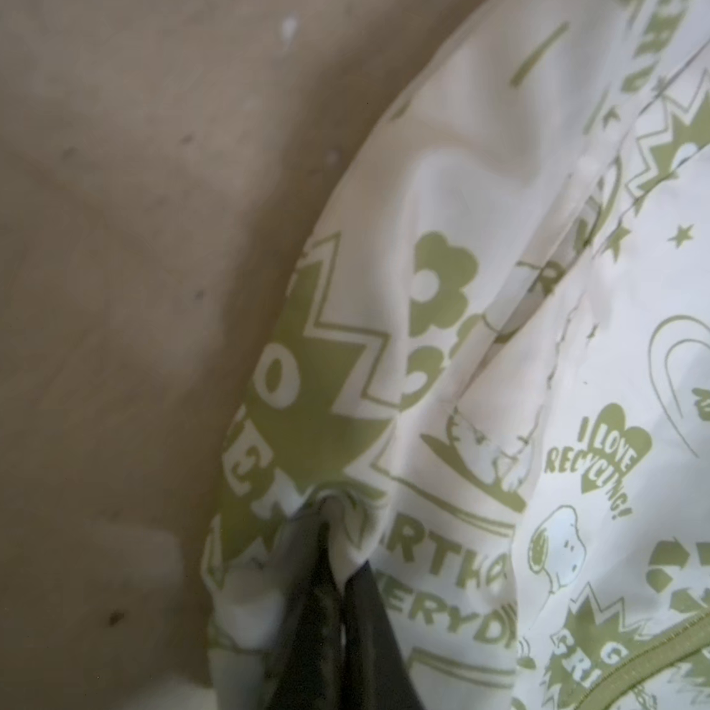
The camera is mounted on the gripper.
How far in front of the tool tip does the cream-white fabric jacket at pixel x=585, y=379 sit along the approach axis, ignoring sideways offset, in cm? 4.4
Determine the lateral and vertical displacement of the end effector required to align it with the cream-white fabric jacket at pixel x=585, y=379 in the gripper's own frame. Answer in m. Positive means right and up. 0.074, 0.022
